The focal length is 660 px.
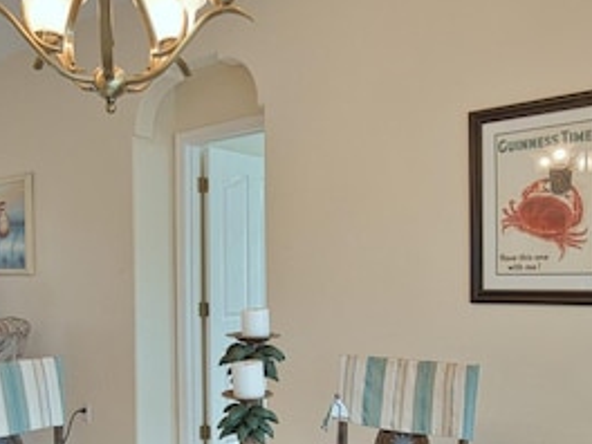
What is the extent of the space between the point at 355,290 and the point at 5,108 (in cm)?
322

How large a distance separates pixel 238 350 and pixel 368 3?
1.75 meters

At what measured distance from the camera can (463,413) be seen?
198 centimetres

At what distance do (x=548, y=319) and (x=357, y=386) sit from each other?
0.66m

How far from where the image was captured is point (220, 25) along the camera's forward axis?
322 centimetres

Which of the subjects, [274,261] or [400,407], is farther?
[274,261]

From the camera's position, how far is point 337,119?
9.02ft

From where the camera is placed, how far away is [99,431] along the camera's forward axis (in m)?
3.83

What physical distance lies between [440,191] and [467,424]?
0.86m

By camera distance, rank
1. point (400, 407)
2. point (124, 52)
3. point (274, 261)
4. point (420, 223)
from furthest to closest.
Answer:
point (124, 52) > point (274, 261) > point (420, 223) > point (400, 407)

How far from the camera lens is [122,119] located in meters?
3.80

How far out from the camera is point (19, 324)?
13.5 ft

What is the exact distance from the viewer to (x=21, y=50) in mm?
4520

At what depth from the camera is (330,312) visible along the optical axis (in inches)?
107

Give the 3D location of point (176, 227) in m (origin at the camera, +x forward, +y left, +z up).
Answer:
(3.91, 0.71, -0.05)

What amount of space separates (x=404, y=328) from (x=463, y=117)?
789 millimetres

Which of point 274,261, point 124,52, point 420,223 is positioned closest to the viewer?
point 420,223

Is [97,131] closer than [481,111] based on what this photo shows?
No

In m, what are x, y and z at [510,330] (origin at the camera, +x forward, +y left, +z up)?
(2.24, -0.72, -0.38)

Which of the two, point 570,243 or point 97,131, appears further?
point 97,131

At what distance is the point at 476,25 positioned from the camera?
239 cm

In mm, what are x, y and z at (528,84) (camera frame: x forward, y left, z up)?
(2256, -756, 438)

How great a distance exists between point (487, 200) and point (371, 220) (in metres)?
0.49
